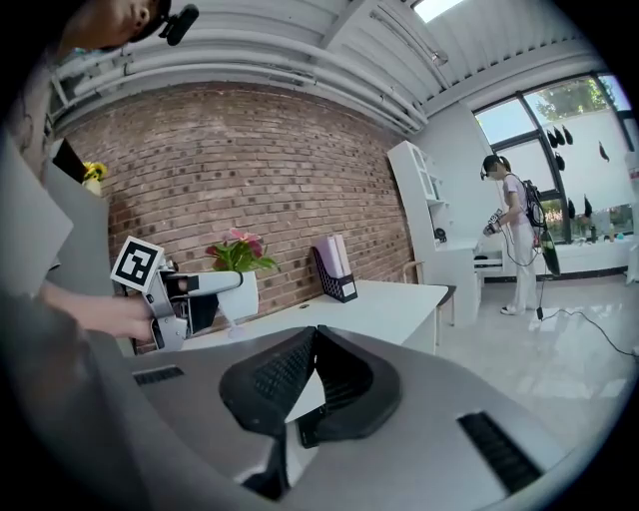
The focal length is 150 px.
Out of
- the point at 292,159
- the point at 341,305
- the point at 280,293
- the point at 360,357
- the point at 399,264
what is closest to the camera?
the point at 360,357

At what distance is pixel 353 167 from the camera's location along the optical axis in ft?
4.01

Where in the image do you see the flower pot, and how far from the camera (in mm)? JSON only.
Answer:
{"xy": [249, 296], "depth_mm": 231}

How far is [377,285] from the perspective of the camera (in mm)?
844

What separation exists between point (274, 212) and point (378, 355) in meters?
0.89

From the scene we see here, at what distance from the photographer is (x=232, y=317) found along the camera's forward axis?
8.37 inches

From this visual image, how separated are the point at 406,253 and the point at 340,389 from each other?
169.4 cm

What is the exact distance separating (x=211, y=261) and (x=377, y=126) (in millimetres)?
2358

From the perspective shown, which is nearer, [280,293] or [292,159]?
[280,293]

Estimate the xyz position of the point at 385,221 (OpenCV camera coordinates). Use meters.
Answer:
(0.627, -0.308, 1.357)

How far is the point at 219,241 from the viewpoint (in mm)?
693

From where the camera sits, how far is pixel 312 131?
1.04 meters

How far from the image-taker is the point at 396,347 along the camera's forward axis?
7.3cm

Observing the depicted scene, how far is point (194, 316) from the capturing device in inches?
7.70

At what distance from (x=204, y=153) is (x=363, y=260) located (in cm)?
131.5

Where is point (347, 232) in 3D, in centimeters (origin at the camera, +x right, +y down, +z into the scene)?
(20.7, -15.9, 110.6)

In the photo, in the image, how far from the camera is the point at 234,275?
0.20 metres

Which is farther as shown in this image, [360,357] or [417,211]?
[417,211]
